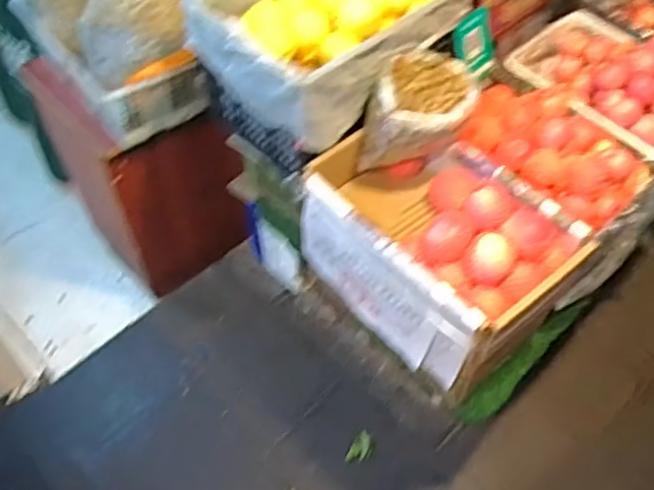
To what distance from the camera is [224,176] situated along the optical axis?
167.0cm

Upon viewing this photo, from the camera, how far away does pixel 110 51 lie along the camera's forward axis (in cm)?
126.7

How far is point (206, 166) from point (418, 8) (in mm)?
665

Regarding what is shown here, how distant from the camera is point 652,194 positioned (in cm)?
128.7

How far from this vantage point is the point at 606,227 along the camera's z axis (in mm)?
1194

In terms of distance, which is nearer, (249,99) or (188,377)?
(249,99)

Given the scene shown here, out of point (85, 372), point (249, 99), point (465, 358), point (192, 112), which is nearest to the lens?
point (465, 358)

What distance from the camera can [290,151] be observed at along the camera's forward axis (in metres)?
1.286

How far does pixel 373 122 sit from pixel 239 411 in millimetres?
787

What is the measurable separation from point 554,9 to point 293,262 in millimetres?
923

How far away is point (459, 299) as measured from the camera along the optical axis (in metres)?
1.022

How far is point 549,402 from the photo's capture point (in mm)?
1592

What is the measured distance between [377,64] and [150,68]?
45.0 cm

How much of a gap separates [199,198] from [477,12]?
2.605 ft

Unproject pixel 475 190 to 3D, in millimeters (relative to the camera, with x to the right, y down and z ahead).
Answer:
(273, -100, 1164)

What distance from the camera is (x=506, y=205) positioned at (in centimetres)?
114.4

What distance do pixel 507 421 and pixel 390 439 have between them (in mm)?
297

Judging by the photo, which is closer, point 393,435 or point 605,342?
point 393,435

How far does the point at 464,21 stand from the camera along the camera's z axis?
1.303 m

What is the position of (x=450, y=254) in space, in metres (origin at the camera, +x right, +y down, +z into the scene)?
(0.216, 0.017, 1.110)

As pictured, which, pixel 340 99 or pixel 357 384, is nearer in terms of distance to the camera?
pixel 340 99

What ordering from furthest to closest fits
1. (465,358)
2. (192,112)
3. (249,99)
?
(192,112) > (249,99) > (465,358)

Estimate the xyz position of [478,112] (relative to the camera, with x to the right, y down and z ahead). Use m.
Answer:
(0.321, -0.280, 1.343)
